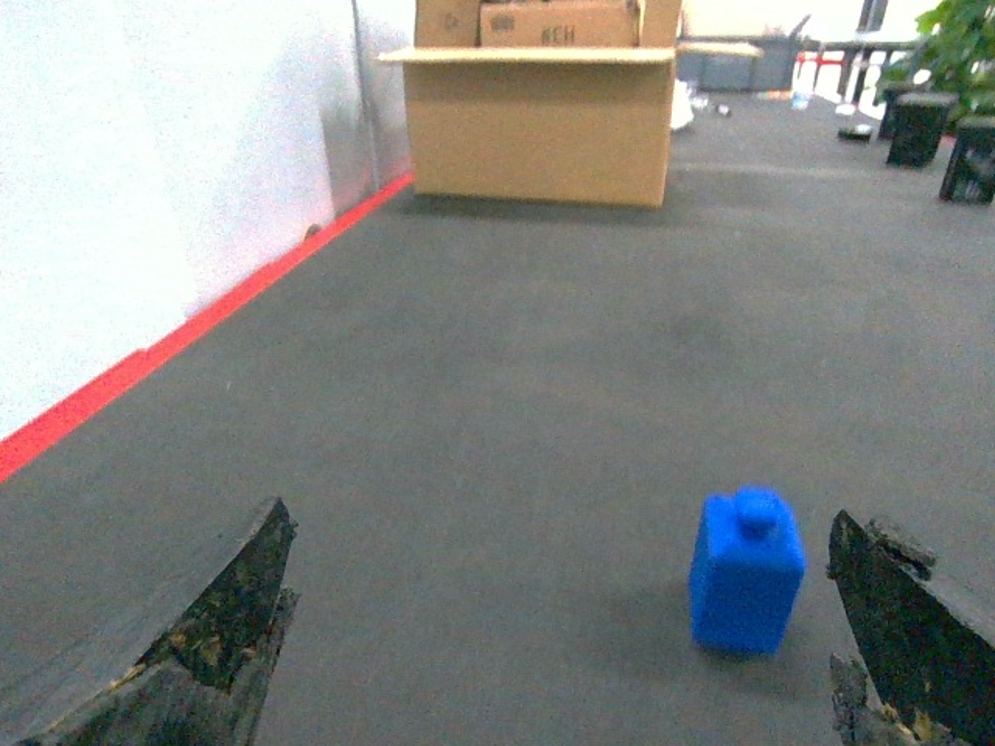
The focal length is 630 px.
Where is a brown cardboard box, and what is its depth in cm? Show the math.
Pixel: (593, 30)
Opposite edges: (481, 24), (638, 24)
Span in the image = 638 - 481 = 157 px
Physical span ~ 25.3 cm
Distance = focal length * physical span / span in the image = 630 * 25.3 / 157 = 101.5 cm
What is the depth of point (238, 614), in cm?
8.1
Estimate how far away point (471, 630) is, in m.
0.36
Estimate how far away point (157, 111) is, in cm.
66.3
